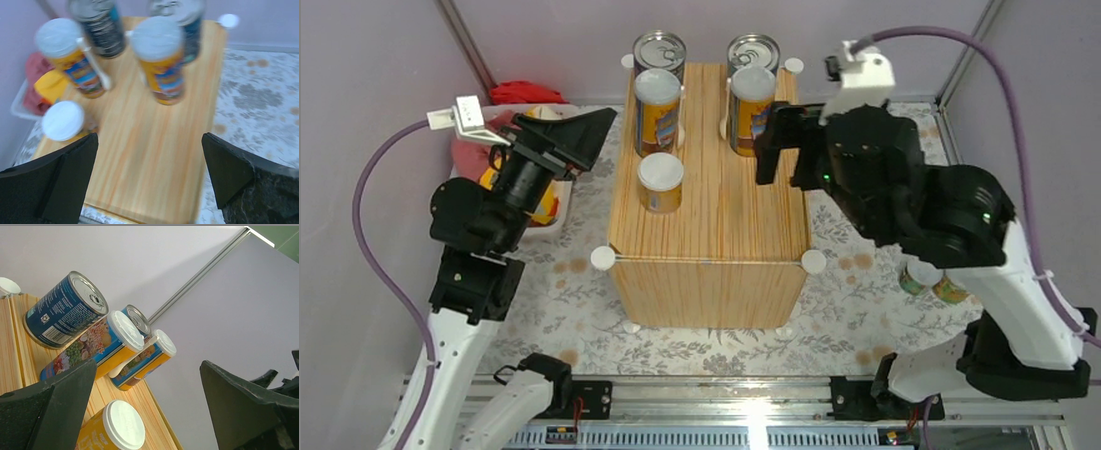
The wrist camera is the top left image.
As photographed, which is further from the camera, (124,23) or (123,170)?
(124,23)

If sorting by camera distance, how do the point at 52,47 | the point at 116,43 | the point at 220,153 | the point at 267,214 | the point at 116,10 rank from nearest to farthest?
the point at 267,214 < the point at 220,153 < the point at 52,47 < the point at 116,10 < the point at 116,43

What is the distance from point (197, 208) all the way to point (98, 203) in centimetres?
15.1

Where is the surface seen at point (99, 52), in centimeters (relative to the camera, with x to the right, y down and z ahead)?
(-10.6, -12.7, 37.4)

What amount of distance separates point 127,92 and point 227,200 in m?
0.29

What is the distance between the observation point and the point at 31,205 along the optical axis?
68 mm

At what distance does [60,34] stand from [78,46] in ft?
0.09

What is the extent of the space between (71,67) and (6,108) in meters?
0.60

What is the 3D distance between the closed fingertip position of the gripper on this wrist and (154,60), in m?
0.11

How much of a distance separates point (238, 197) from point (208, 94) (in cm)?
25.7

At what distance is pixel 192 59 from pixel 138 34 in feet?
0.55

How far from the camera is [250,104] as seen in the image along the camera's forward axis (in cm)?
61.2

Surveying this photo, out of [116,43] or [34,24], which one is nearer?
[116,43]

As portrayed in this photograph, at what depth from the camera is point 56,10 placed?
78.3 cm

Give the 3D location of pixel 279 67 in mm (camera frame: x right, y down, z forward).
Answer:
(455, -164, 642)

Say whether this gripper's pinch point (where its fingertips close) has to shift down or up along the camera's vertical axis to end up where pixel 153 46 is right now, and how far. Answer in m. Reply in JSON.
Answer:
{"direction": "up", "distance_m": 0.097}

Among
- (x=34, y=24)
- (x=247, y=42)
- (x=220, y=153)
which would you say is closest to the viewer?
(x=220, y=153)

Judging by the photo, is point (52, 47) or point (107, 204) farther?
point (107, 204)

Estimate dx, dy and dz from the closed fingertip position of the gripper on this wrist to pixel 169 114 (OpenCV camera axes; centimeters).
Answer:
(3.3, -1.8, 17.6)

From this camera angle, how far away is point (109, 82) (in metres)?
0.34

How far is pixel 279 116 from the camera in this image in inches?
22.73

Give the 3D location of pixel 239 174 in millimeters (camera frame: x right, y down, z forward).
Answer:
(44, 30, 89)

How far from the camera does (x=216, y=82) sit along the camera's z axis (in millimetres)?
332

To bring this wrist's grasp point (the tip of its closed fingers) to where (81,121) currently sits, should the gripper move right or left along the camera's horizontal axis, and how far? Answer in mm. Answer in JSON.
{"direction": "left", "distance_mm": 106}

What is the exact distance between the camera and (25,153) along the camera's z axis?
2.361 feet

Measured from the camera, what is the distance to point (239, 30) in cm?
65.7

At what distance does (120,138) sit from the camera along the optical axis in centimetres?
32.8
